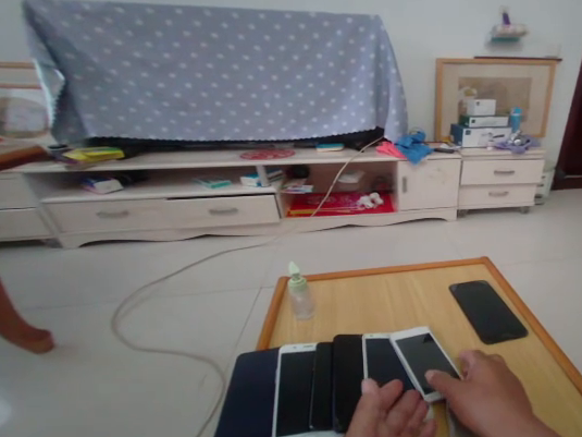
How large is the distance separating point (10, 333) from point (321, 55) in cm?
169.1

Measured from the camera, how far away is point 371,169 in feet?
6.30

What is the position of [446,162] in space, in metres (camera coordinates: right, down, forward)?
(0.722, -0.359, 1.540)

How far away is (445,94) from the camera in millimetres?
1658

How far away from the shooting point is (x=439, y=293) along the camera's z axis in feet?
2.00

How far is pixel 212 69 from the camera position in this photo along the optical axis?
1.65 m

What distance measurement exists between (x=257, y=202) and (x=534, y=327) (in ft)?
4.96

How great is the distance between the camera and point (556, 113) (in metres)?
1.65

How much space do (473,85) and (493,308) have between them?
178.3cm

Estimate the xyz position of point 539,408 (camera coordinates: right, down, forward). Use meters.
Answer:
(0.290, 0.310, 0.372)

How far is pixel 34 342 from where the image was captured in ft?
5.14

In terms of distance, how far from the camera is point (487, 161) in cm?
150.7

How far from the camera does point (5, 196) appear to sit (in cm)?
223.4

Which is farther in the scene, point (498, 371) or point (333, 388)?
point (333, 388)

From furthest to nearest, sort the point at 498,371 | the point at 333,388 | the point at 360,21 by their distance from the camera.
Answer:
the point at 360,21, the point at 333,388, the point at 498,371

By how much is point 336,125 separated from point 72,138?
4.117 ft

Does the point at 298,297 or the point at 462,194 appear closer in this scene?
the point at 298,297

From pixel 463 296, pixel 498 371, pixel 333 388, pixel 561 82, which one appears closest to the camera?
pixel 498 371

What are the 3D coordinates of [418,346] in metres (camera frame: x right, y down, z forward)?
(0.181, 0.247, 0.499)

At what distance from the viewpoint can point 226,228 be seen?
6.440ft

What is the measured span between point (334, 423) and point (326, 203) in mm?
1587

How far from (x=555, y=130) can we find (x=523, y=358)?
2.04m

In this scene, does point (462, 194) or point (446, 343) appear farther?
point (462, 194)
